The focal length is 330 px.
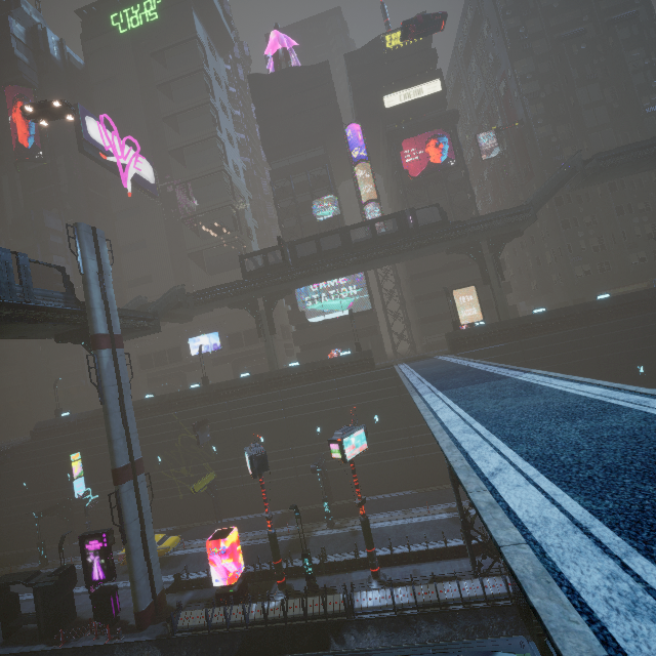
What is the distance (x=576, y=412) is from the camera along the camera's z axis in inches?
279

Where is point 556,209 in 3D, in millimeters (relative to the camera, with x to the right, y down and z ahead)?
(27573, -14313, 39656)

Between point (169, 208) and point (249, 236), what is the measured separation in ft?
44.0

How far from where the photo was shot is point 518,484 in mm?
4637

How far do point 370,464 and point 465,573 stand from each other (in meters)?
13.5

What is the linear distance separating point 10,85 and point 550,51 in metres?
85.0

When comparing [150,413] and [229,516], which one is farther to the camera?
[150,413]

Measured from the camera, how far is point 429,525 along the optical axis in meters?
25.3

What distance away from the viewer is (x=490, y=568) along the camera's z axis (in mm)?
18469

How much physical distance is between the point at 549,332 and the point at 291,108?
4435 centimetres

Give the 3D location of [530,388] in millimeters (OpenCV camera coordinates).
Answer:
(6249, 1883, 10125)

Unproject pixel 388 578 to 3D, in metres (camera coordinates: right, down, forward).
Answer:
(3.81, 15.68, 20.52)

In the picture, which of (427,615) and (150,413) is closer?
(427,615)

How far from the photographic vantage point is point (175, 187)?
54.7m

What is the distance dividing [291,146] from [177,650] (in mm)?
53693

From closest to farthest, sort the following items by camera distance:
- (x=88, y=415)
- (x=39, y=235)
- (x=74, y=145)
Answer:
(x=88, y=415), (x=39, y=235), (x=74, y=145)

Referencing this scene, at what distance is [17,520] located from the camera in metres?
38.6

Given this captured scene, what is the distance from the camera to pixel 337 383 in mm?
33375

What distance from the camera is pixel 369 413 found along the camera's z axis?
108 feet

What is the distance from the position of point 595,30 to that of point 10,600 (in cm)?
8264

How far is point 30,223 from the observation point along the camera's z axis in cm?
5422

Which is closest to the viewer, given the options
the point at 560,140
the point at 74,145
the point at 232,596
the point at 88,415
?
the point at 232,596

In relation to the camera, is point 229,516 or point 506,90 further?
point 506,90
